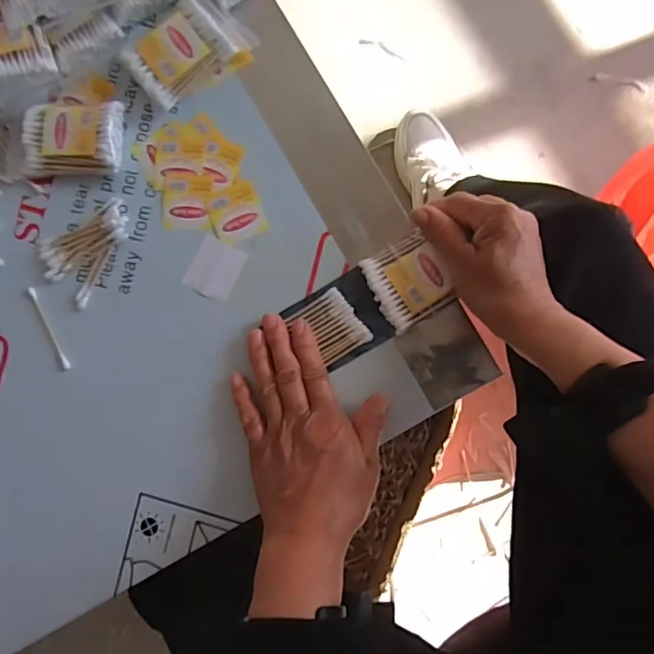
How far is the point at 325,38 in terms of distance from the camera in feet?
2.941

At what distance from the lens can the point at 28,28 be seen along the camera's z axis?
1.350 ft

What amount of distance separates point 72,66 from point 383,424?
373 millimetres

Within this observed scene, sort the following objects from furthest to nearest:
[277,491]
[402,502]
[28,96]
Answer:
1. [402,502]
2. [28,96]
3. [277,491]

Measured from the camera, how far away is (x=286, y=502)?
1.147 ft

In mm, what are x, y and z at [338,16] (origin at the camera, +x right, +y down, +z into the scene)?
(21, -514, 900)

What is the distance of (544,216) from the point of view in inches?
16.00

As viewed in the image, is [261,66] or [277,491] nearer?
[277,491]

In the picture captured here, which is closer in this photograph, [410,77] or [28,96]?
[28,96]

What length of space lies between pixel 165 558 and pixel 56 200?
297 mm

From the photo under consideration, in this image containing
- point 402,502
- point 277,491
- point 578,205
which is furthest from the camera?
point 402,502

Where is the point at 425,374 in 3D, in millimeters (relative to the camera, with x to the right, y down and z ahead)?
(75, 36, 396)

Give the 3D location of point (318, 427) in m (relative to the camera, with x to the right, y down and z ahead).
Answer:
(-0.005, 0.071, 0.370)

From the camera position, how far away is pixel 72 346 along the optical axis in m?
0.422

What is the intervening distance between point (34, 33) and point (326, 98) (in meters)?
0.225

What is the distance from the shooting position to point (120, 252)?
425mm

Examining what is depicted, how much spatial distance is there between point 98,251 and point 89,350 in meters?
0.078

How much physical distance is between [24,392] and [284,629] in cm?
29.6

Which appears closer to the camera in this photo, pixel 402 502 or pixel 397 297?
pixel 397 297

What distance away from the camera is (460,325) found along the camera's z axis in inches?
15.58

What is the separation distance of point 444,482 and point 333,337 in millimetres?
523

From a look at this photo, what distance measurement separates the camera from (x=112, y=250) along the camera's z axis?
42.5cm

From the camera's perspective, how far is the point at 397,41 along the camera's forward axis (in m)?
0.891
